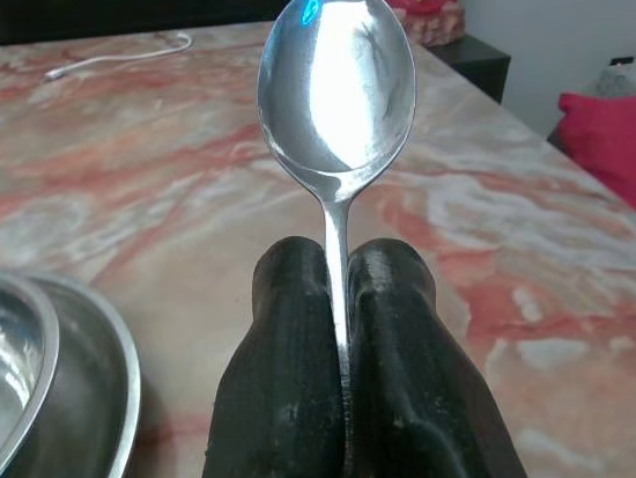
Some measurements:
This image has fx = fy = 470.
The distance between the camera and point (490, 353) comes out to 23.3 centimeters.
Comparing point (138, 45) with point (238, 166), the object at greater depth is point (138, 45).
In this image, point (1, 105) is behind point (575, 240) by roughly 22.3 centimeters.
Point (450, 229) lies at a distance from point (575, 240) of about 7.7 centimeters.
From the viewpoint of this photo, point (450, 229) is 31.3 centimeters away.
